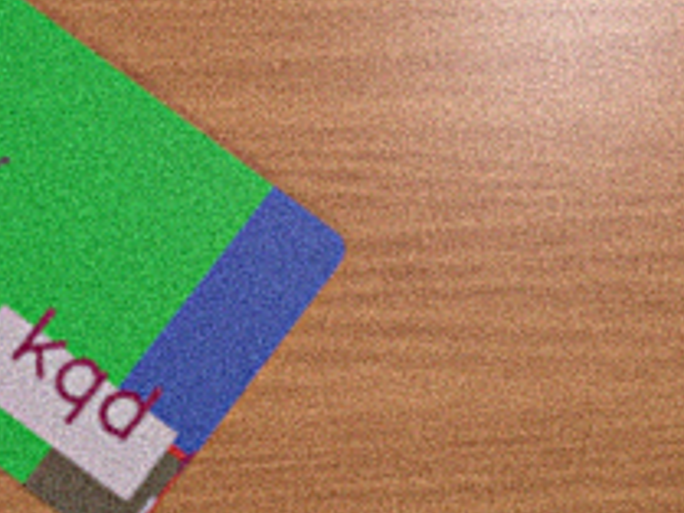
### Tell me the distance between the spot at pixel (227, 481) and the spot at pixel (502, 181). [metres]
about 0.059 metres

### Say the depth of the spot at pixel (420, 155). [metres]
about 0.201 metres

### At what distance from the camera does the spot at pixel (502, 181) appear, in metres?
about 0.202 metres

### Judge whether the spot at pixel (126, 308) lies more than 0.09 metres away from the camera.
yes

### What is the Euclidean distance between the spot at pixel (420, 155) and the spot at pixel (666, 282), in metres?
about 0.040 metres

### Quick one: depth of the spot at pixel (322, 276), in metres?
about 0.195 metres

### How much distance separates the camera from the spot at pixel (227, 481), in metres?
about 0.188 metres

